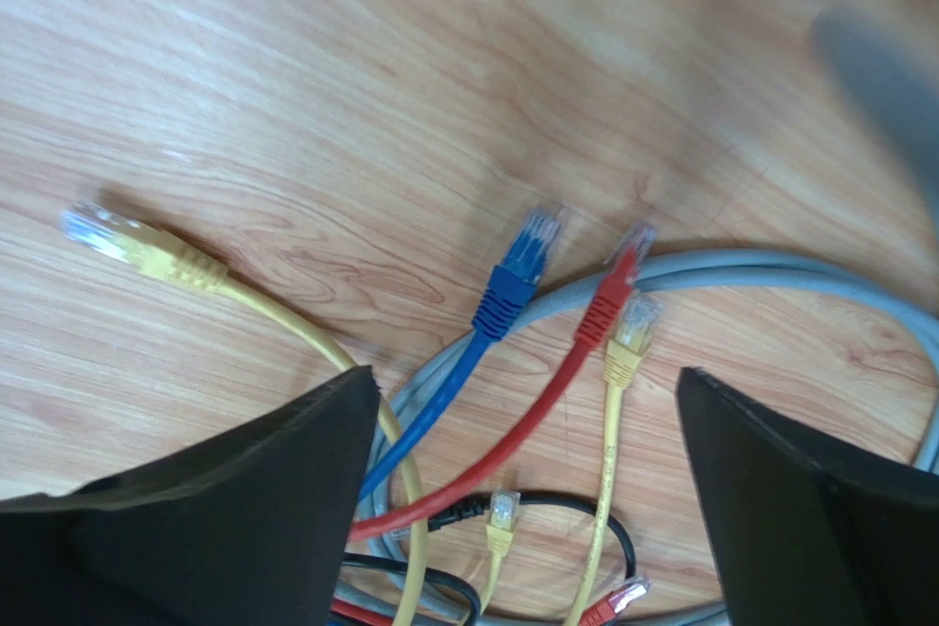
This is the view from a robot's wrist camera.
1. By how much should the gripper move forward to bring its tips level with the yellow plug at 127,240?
44 mm
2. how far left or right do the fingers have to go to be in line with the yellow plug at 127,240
125 mm to the left
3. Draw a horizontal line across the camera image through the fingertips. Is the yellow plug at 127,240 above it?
yes
